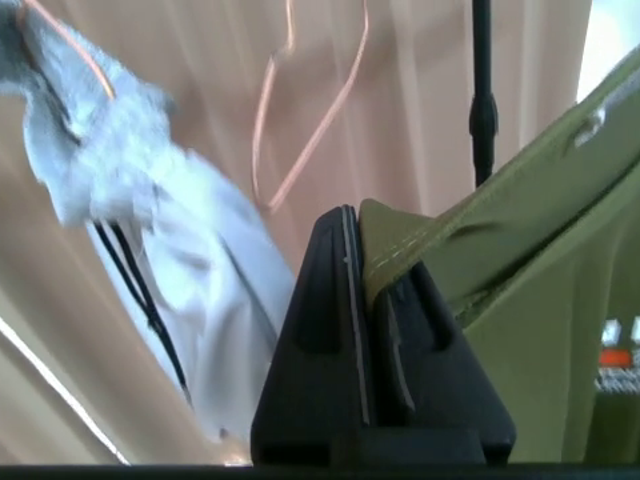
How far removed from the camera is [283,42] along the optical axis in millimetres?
636

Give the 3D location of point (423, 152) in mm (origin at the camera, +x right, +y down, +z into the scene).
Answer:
(205, -173, 856)

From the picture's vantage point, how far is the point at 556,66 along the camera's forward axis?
995mm

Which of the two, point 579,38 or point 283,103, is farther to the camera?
point 579,38

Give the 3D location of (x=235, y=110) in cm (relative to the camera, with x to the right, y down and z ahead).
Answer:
(-12.3, -19.0, 63.5)

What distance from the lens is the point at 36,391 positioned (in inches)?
24.70

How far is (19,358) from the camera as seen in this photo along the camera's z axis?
595mm

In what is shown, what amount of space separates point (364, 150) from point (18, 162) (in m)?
0.524

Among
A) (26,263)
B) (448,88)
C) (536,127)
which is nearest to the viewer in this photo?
(26,263)

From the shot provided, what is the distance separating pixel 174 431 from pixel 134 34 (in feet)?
2.186

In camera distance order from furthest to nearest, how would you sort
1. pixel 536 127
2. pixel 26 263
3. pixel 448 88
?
1. pixel 536 127
2. pixel 448 88
3. pixel 26 263

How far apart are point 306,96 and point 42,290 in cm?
47.1

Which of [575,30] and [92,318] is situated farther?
[575,30]

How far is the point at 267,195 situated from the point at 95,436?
487 mm

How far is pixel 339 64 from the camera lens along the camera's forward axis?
0.695 meters

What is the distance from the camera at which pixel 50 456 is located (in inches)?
27.55

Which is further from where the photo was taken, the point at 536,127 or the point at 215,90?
the point at 536,127

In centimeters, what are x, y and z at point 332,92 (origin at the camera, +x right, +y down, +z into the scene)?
(2.2, -24.1, 70.9)

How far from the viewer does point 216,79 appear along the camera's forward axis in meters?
0.605

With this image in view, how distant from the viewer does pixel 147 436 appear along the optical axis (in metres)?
0.773

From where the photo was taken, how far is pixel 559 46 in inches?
38.08

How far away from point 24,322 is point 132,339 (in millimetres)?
153

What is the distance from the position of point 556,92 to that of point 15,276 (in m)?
1.154
